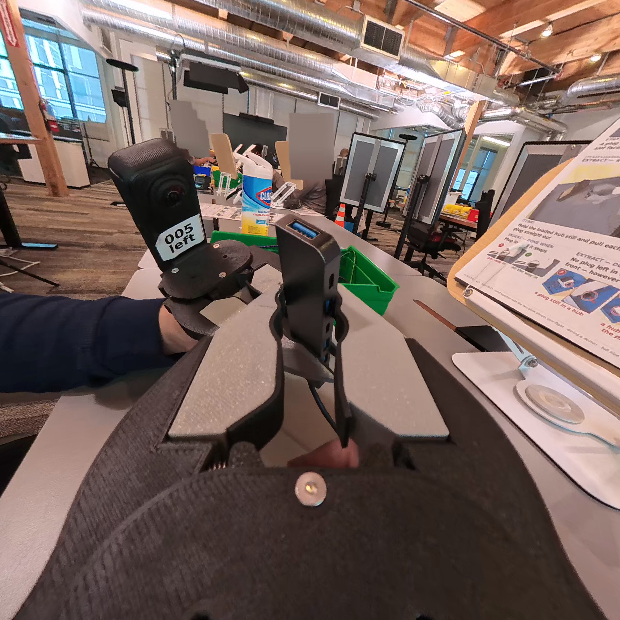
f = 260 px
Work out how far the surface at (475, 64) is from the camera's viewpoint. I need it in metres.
Somewhere near 4.691 metres.
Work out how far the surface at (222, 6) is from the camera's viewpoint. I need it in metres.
Somewhere near 3.277 metres.
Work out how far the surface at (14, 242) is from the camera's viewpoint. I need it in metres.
Somewhere near 2.226 metres.
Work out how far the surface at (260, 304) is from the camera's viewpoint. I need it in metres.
Somewhere near 0.113 metres.
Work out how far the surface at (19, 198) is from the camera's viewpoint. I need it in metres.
Somewhere near 3.612 metres.
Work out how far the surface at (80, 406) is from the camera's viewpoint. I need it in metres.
Somewhere near 0.249 metres.
